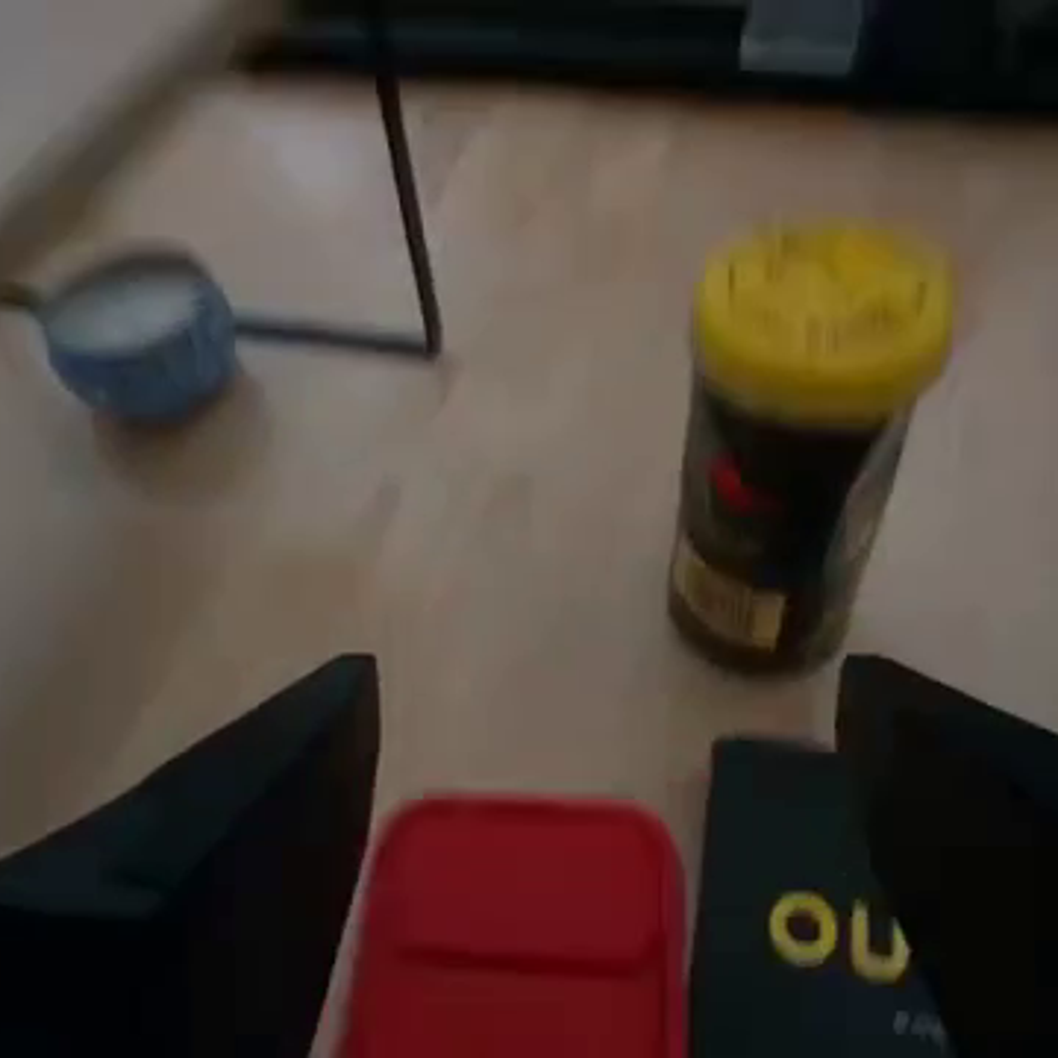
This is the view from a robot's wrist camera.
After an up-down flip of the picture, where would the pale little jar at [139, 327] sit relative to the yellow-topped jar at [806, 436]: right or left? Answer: Left
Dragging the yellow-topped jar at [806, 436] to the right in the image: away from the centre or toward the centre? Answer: Away from the centre
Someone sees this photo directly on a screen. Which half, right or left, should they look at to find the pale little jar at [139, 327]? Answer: Left
